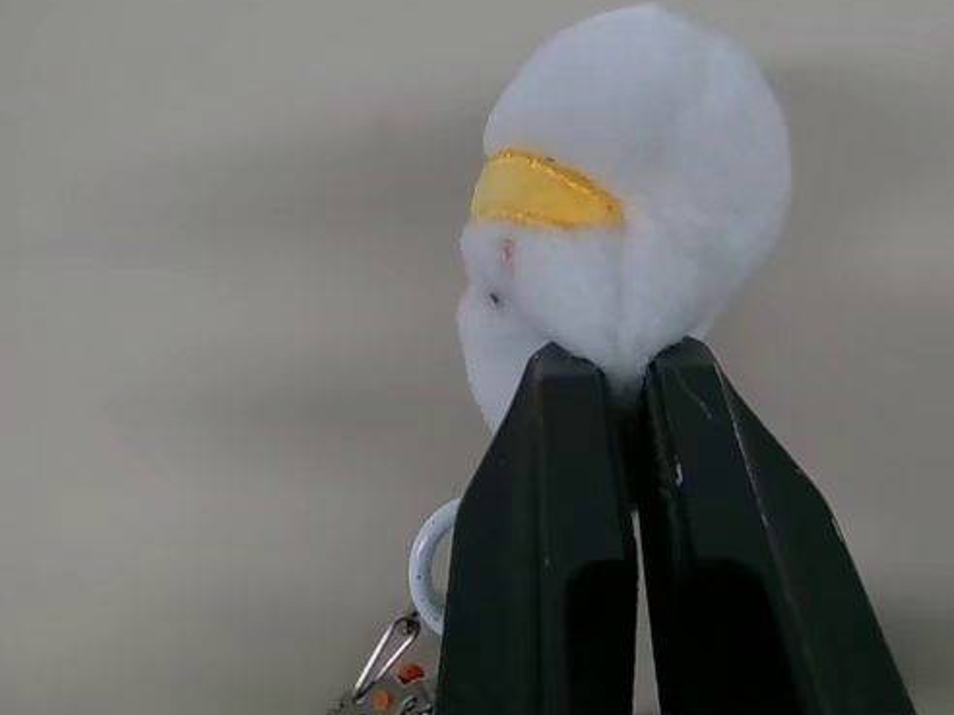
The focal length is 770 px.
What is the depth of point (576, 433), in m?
0.07
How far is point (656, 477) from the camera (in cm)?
7.2
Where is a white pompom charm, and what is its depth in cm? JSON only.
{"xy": [633, 183], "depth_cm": 8.7}
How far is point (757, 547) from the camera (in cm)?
6.3
